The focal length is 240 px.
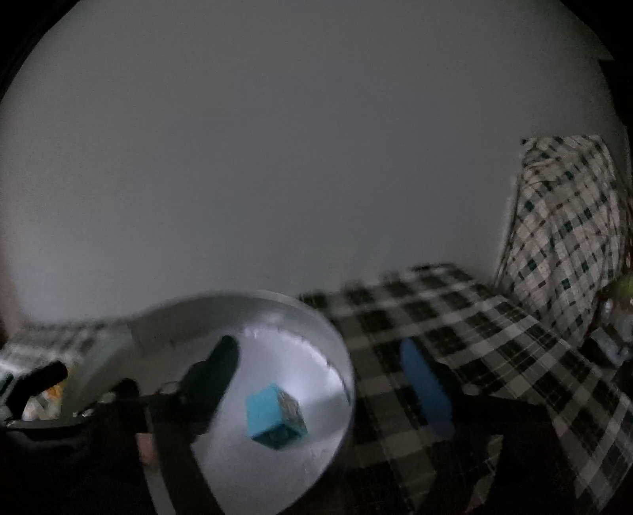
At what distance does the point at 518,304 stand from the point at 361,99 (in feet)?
1.68

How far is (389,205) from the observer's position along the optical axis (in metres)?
0.36

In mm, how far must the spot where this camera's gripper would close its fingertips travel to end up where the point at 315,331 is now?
95

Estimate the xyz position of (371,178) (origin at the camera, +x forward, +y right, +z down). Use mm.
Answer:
(340, 78, -136)

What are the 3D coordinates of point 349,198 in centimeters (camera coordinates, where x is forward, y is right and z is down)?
(34.5, 4.5, -10.6)

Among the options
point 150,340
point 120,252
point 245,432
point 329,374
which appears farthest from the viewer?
point 120,252

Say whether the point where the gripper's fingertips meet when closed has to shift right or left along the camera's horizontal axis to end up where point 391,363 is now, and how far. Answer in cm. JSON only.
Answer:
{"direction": "right", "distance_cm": 7.2}

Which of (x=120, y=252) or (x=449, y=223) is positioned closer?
(x=120, y=252)

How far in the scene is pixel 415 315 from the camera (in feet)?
0.99

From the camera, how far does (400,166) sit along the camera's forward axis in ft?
1.12

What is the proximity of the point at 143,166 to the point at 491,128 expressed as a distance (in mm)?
624

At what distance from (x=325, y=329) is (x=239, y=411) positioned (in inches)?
4.23

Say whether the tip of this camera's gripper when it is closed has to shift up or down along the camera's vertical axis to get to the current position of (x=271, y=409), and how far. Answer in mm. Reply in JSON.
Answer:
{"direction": "down", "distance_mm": 54}

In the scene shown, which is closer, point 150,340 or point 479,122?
point 150,340

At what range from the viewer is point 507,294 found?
17.29 inches

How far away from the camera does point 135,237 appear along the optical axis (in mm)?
298

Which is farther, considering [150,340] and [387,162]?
[387,162]

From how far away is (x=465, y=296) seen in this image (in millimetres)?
328

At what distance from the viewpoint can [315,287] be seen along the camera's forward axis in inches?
15.38

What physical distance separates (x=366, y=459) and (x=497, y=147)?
562 millimetres

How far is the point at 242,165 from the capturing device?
0.970 feet

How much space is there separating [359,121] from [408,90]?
109 millimetres

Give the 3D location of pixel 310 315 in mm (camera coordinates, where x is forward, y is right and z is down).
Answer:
(218, -8, 40)

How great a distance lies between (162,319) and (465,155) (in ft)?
1.77

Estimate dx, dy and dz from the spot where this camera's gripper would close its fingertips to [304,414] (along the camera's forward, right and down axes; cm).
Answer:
(4.6, -1.3, 8.1)

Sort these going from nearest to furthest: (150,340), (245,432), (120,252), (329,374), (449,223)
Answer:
(245,432)
(329,374)
(150,340)
(120,252)
(449,223)

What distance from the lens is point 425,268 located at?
16.55 inches
